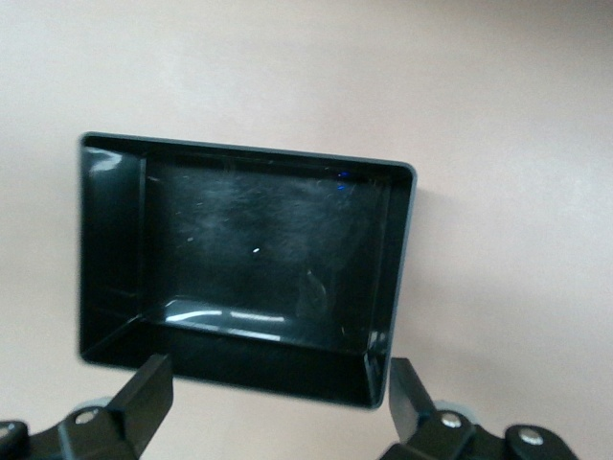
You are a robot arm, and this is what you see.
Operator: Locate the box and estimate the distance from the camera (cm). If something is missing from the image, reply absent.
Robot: (240, 149), 34.8 cm
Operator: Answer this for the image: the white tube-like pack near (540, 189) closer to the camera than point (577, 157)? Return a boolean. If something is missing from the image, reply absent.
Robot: absent
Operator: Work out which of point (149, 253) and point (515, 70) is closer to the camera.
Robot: point (515, 70)
